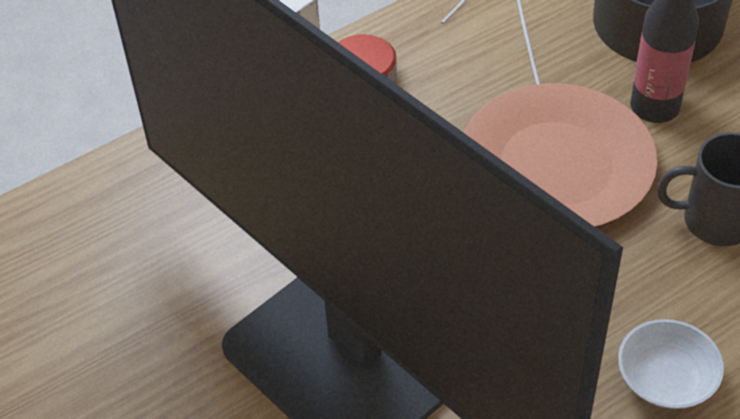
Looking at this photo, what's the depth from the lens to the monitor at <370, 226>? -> 1.10 metres
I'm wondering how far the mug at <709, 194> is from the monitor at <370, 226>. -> 0.45 metres
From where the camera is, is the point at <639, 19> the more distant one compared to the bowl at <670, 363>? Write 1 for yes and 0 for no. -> 1
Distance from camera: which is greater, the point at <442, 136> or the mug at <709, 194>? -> the mug at <709, 194>
